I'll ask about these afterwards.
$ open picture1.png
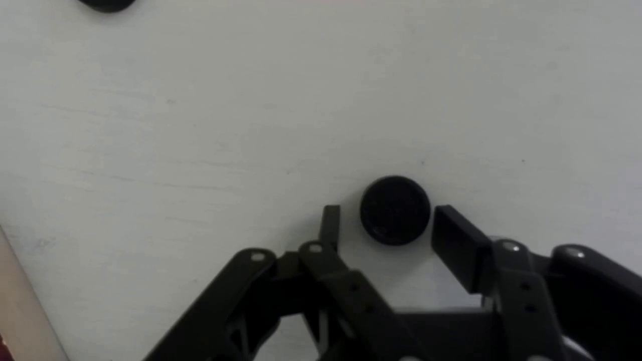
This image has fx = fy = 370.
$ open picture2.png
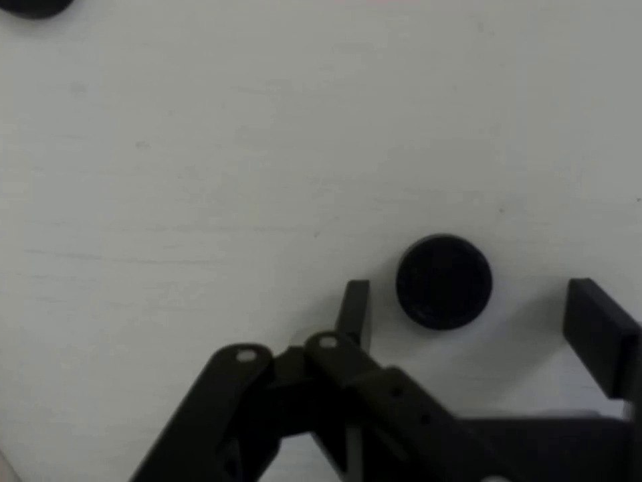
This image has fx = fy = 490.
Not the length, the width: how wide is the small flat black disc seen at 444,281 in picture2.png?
32 millimetres.
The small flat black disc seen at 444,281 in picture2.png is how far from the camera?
162 millimetres.
